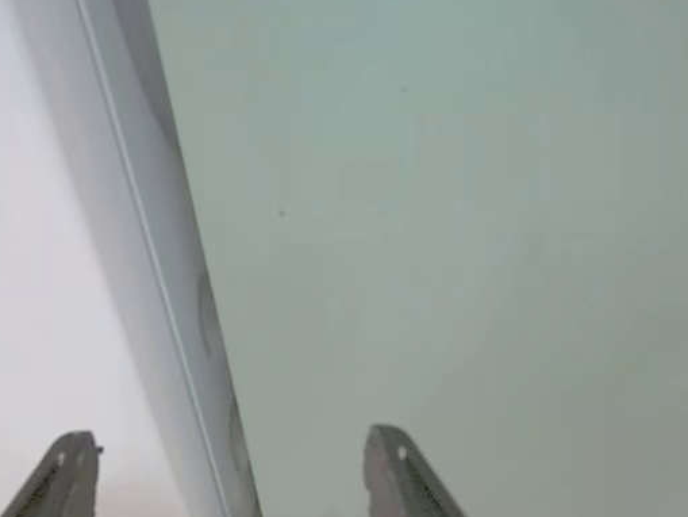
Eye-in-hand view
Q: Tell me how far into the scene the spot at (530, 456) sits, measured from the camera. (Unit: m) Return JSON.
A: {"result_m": 0.298}
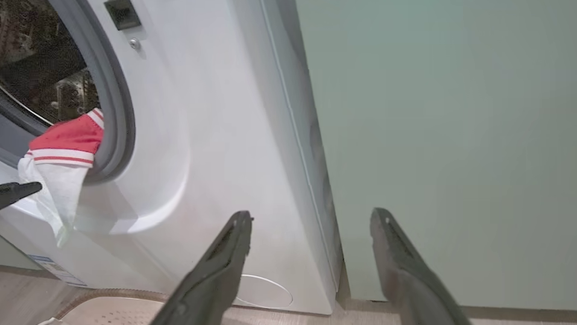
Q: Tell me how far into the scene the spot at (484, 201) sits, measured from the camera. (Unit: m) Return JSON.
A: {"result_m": 0.253}
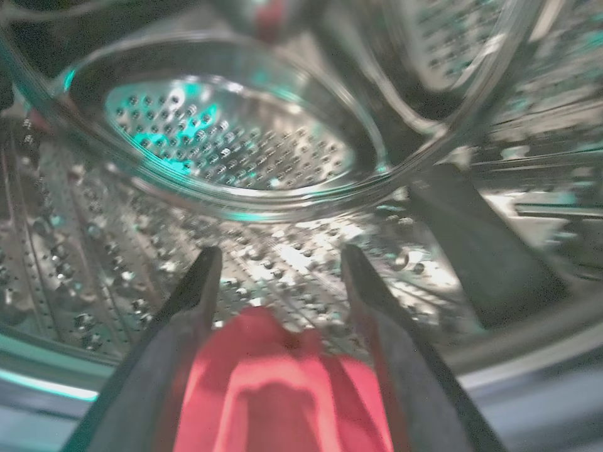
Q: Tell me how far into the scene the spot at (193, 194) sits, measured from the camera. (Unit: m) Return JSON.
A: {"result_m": 0.367}
